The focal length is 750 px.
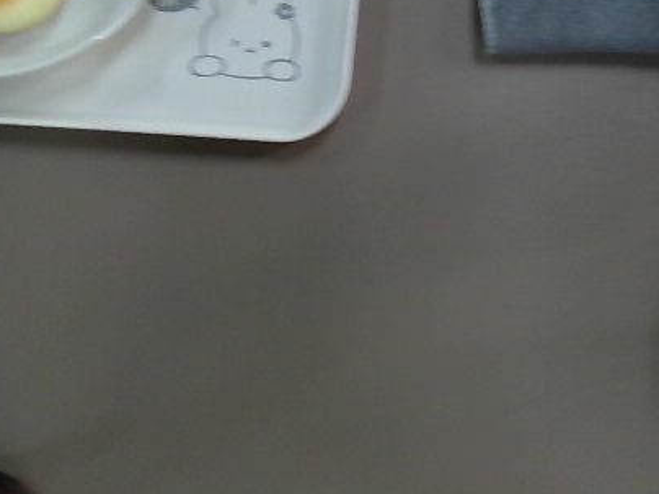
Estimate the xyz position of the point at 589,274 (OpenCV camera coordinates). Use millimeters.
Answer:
(135, 15, 384)

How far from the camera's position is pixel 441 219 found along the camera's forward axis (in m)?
0.40

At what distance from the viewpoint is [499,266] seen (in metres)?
0.39

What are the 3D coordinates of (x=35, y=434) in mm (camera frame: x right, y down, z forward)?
(-154, 98, 418)

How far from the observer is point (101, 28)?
0.42 meters

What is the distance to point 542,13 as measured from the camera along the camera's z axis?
1.257ft

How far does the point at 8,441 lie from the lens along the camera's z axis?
420mm

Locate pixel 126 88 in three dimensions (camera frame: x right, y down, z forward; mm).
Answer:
(-111, -87, 423)

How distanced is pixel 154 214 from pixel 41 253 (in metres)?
0.07

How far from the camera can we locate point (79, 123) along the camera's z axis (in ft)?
1.37

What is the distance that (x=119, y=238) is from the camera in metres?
0.42

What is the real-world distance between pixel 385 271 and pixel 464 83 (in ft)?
0.36

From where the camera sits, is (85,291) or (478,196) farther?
(85,291)

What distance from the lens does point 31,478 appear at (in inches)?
16.41

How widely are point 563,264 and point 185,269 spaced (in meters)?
0.20

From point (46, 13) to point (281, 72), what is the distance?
126 mm

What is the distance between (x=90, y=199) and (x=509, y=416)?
252 mm

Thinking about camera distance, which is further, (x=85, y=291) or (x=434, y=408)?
(x=85, y=291)

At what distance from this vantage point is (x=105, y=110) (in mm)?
424

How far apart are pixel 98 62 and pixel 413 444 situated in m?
0.27
